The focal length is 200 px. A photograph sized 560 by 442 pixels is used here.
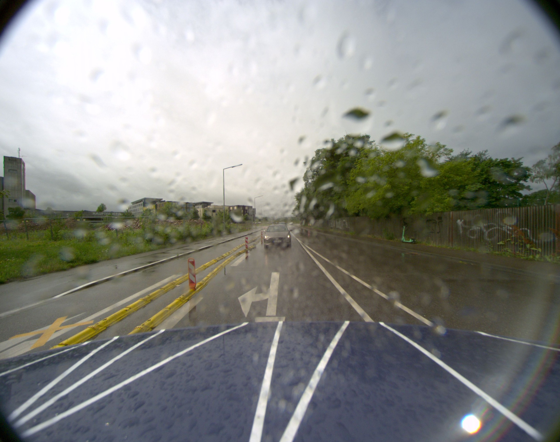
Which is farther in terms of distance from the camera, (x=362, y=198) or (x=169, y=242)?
(x=362, y=198)

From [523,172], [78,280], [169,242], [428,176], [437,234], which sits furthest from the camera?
[523,172]

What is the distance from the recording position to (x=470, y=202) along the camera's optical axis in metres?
45.5

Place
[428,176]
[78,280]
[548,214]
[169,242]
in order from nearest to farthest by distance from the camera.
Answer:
[78,280], [548,214], [169,242], [428,176]

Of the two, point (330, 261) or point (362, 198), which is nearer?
point (330, 261)

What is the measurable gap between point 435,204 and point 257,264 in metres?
11.5

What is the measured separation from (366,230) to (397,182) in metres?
6.00

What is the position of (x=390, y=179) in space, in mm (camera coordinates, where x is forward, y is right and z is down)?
(14611, 8136, -3271)

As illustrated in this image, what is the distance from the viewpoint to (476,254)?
9.27 meters

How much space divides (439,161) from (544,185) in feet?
196

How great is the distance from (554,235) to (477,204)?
168 feet

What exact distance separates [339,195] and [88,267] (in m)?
21.2

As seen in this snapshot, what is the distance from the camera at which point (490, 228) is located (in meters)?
9.00

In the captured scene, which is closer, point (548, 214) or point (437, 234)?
point (548, 214)

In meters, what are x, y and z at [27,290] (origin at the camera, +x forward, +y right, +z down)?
(5.09, -6.57, 1.75)

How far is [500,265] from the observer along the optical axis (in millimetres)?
7073

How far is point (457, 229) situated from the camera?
10502 mm

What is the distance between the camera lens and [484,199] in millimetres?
47216

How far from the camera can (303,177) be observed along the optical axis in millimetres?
36866

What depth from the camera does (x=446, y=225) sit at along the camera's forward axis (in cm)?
1127

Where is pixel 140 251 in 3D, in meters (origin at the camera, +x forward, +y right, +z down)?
(10.35, -7.42, 1.49)

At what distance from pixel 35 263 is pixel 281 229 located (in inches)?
455

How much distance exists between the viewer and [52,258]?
7768mm
